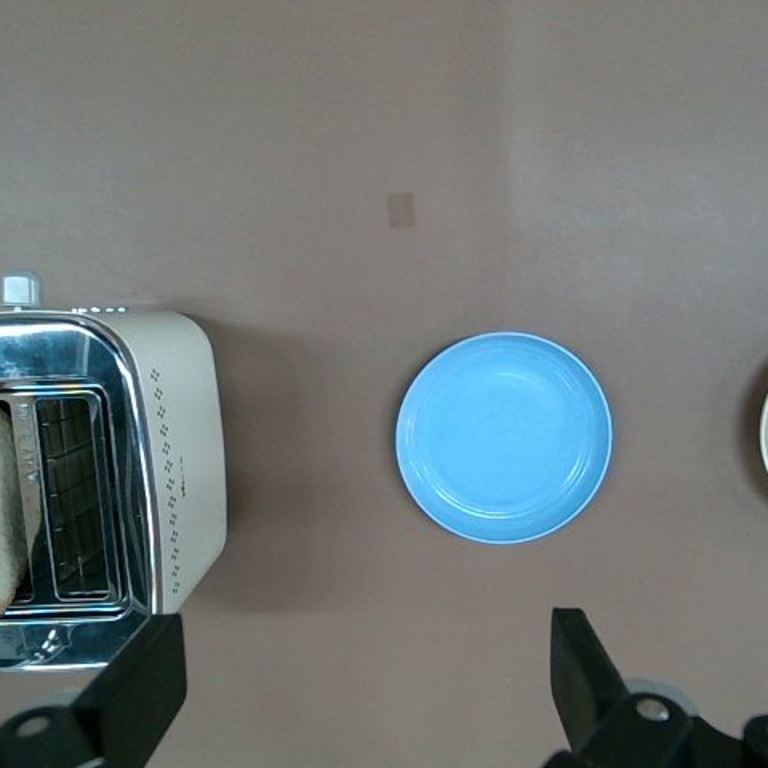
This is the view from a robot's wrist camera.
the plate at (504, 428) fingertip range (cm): 43.1
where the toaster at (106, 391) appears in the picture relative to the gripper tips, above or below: above
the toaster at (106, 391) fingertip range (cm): 30.8
